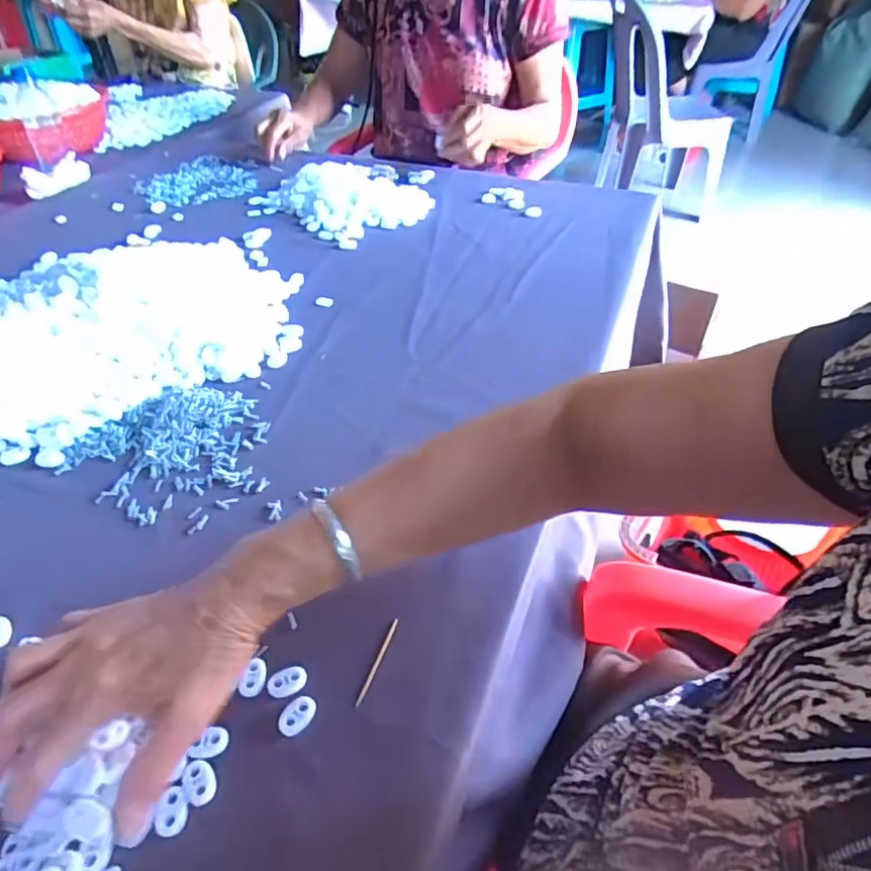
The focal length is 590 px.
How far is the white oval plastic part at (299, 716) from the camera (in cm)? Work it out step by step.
Endpoints: (313, 699), (280, 733)
Real span ≈ 2.7 cm
Span in the image = √((313 - 280)² + (733 - 699)²) = 47 px
Depth = focal length × real span / span in the image = 590 × 2.7 / 47 = 33.9 cm
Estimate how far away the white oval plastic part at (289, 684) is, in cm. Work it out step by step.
Endpoints: (267, 692), (306, 673)
Real span ≈ 2.6 cm
Span in the image = √((306 - 267)² + (692 - 673)²) = 43 px
Depth = focal length × real span / span in the image = 590 × 2.6 / 43 = 35.7 cm
